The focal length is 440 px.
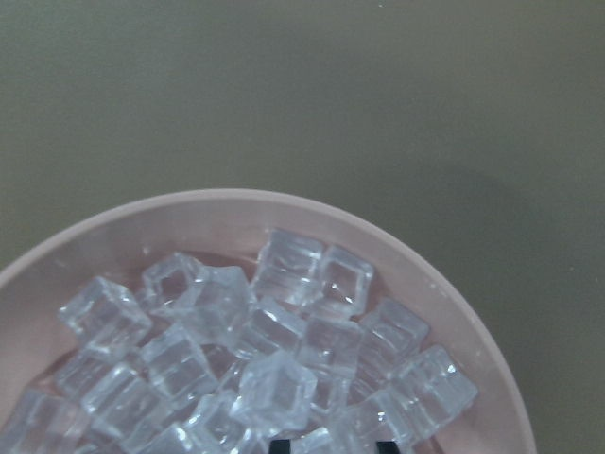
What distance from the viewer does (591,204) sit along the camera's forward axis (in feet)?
0.896

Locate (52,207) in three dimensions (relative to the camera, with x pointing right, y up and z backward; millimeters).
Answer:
(-129, 11, -227)

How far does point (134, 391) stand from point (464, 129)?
228 mm

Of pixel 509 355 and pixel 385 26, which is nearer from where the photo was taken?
pixel 509 355

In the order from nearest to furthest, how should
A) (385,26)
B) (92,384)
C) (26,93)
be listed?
1. (92,384)
2. (26,93)
3. (385,26)

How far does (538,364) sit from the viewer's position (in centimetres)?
25.1

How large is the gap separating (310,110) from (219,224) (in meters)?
0.120

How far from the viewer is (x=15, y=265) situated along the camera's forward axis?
5.16 inches

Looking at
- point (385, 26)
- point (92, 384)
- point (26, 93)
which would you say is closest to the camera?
point (92, 384)

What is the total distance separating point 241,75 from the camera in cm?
25.4

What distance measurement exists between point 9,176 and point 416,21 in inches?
9.87

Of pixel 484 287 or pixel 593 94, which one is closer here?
pixel 484 287

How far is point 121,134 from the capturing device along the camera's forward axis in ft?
0.781

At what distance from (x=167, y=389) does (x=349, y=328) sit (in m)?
0.076

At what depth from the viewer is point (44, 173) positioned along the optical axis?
0.229 meters

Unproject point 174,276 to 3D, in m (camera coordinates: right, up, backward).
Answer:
(-0.052, -0.019, -0.178)

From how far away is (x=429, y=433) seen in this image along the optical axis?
17.7cm

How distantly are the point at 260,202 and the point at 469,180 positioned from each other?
16.2 centimetres

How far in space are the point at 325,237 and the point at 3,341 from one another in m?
0.120

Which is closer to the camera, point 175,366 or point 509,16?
point 175,366

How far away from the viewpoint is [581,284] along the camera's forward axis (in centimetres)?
26.3

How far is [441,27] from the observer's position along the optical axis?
0.914 feet

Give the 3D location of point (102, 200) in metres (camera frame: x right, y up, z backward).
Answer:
(-0.105, 0.016, -0.232)
